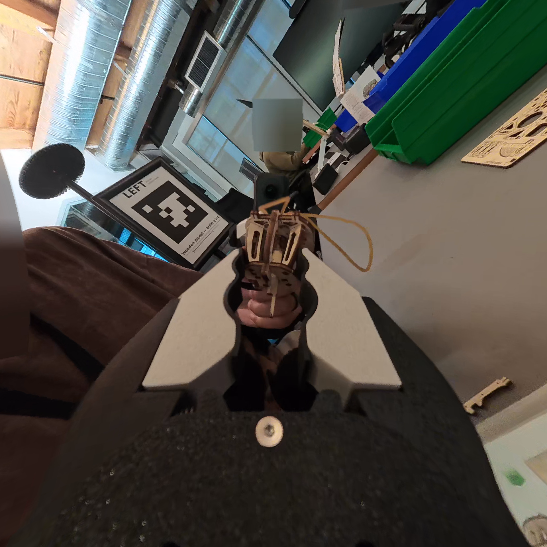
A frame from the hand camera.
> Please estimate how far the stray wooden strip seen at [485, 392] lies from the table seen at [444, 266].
0.131 metres
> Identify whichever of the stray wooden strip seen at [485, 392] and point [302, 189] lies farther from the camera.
point [302, 189]
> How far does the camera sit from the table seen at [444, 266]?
0.236 metres
